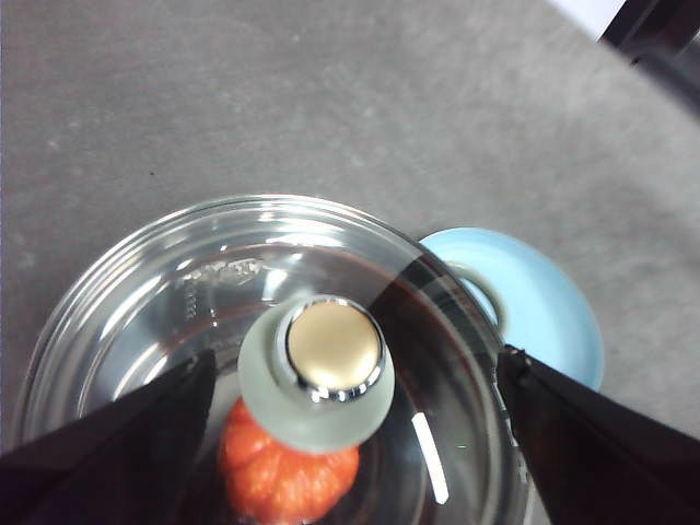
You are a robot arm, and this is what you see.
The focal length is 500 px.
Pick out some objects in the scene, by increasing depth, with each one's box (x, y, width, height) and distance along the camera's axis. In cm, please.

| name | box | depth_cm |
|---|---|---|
| glass pot lid | [11, 196, 516, 328] | 21.4 |
| orange pumpkin | [221, 399, 138, 126] | 25.6 |
| light blue plate | [421, 228, 183, 162] | 50.7 |

